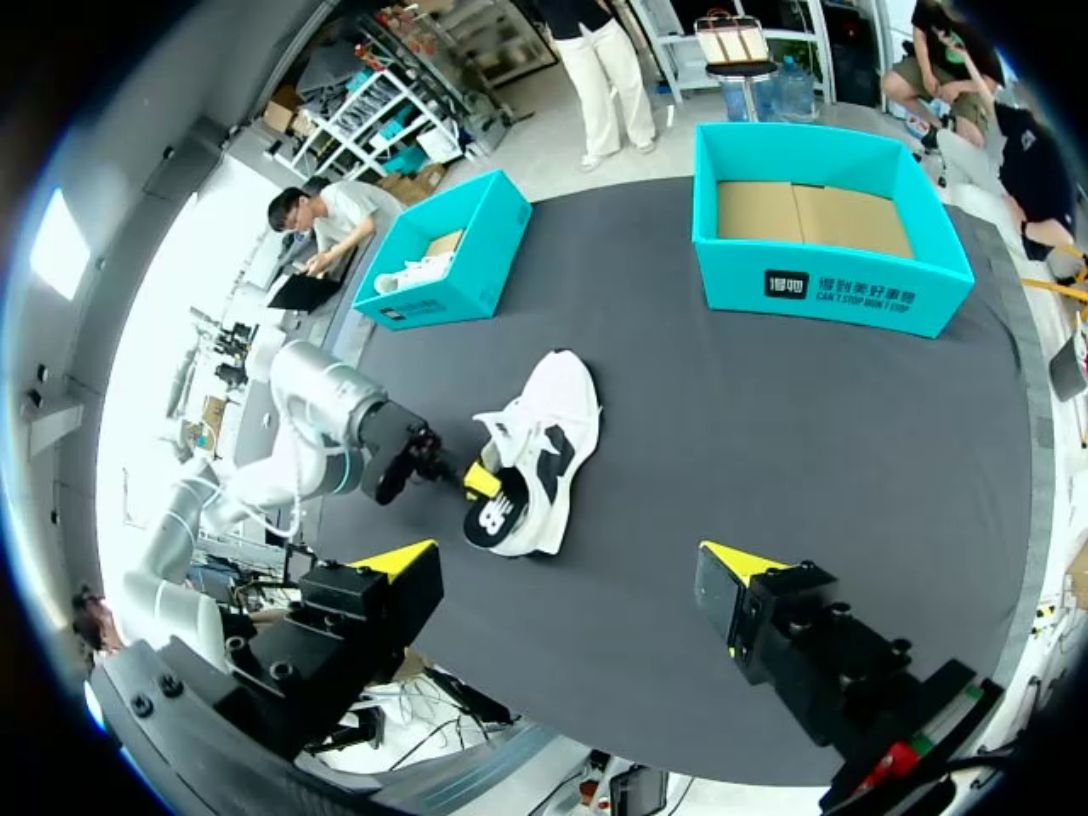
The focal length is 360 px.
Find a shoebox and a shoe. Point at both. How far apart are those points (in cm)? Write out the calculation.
Shoebox: pixel (485, 208), depth ≈ 58.6 cm
Shoe: pixel (546, 434), depth ≈ 44.1 cm
Gap in the image plane ≈ 44.2 cm
Depth gap = 58.6 − 44.1 = 14.5 cm
Straight-line distance = √(gap in the image plane² + depth gap²) = √(44.2² + 14.5²) = 46.5 cm
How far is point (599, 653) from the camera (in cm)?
39.7
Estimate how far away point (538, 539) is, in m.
0.430
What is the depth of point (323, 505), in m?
0.789
